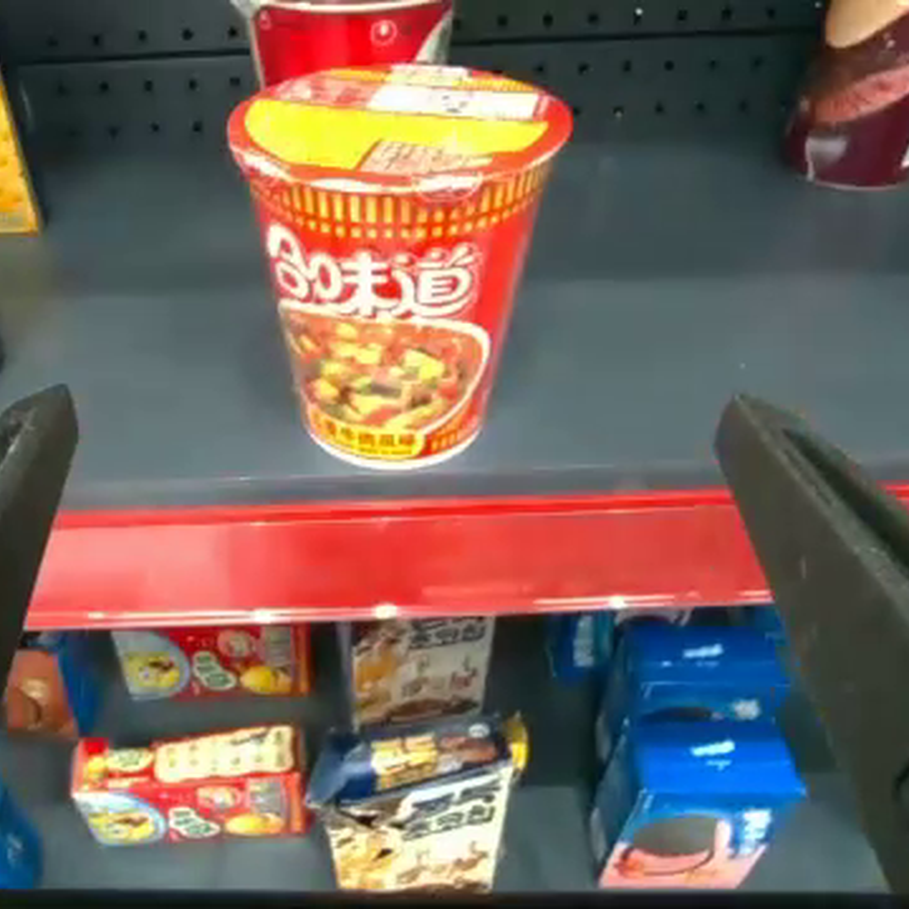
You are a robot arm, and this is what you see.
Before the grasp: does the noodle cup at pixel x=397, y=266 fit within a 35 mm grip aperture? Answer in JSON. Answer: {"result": false}
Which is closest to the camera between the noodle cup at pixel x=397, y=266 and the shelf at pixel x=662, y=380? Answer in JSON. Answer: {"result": "noodle cup"}
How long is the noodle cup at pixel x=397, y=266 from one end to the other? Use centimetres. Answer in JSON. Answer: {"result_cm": 11.1}
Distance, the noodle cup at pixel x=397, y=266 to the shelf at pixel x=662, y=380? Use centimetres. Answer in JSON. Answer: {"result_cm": 12.9}
